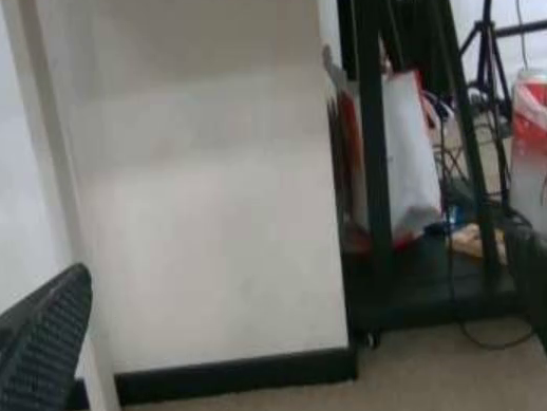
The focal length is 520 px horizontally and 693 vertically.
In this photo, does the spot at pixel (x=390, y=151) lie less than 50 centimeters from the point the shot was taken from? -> nope
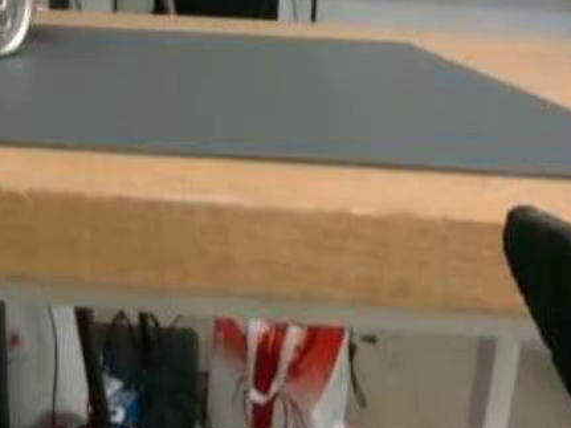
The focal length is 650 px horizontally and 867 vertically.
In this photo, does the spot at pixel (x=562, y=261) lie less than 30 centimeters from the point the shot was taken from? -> yep
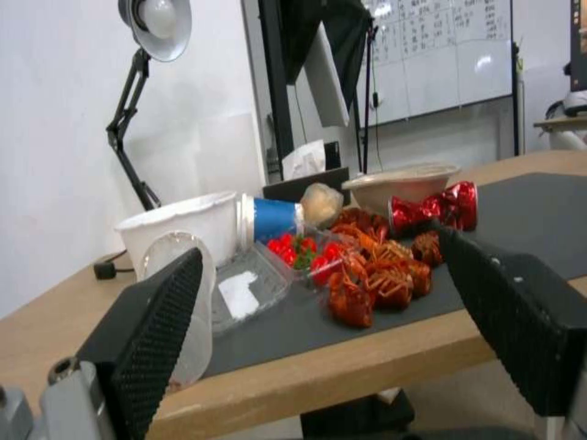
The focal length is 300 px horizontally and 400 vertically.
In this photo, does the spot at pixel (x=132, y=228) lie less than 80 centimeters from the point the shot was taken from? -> yep
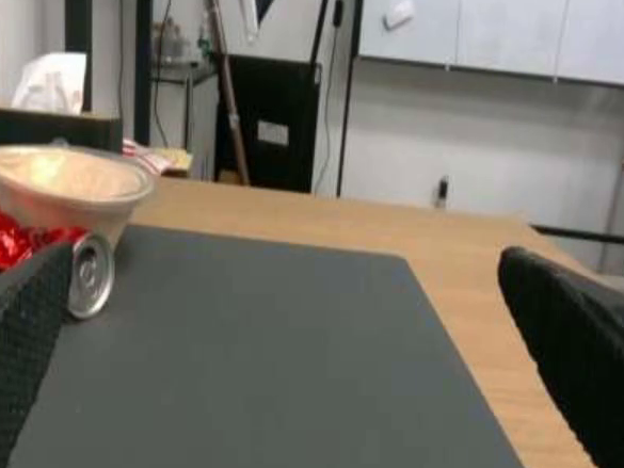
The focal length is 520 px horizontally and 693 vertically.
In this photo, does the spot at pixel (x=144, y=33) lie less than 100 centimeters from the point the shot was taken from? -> nope
